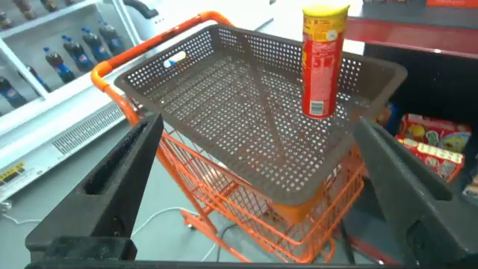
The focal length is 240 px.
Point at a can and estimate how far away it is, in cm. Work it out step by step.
Position in the image: (322, 60)
Endpoints: (302, 61), (340, 62)
Size in pixels = sqrt((340 - 302)**2 + (62 - 61)**2) = 38 px
Actual size ~ 6.0 cm
Distance from the camera = focal length * actual size / size in pixels = 240 * 6.0 / 38 = 37.9 cm
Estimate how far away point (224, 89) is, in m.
0.606
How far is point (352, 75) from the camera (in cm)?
49.5
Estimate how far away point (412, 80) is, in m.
0.676
